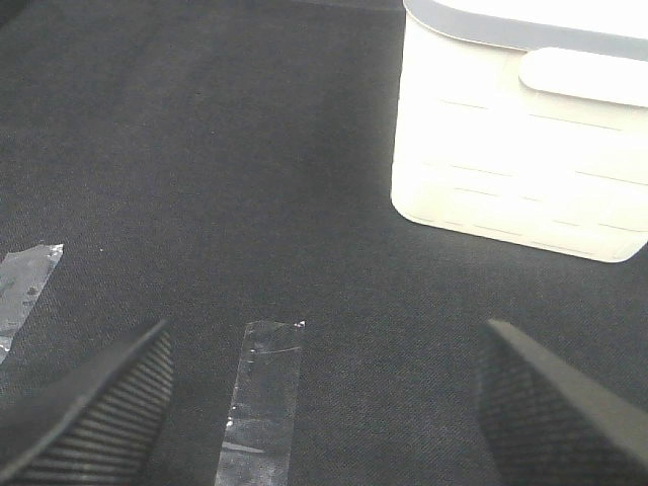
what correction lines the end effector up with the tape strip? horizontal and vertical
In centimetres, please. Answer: 3.6 left, then 16.2 down
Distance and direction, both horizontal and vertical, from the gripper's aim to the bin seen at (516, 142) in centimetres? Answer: 13.8 right, then 0.0 up
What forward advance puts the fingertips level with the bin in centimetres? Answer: 24.5
